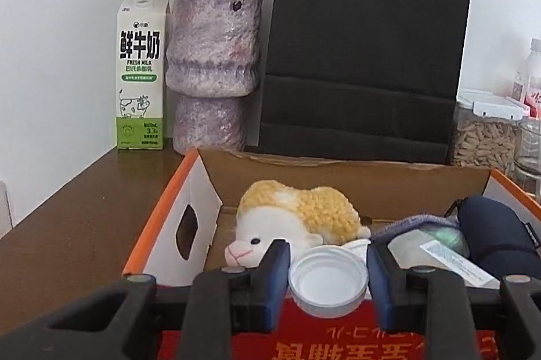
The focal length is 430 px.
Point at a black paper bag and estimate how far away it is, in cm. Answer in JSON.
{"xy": [368, 46], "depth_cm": 53.9}
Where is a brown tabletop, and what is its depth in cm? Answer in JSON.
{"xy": [61, 243], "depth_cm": 34.3}
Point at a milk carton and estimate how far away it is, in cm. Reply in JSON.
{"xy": [142, 75], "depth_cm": 56.2}
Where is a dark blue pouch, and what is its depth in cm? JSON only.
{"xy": [499, 240], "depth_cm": 31.6}
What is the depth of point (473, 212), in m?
0.345
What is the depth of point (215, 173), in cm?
43.2
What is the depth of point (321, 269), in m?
0.139
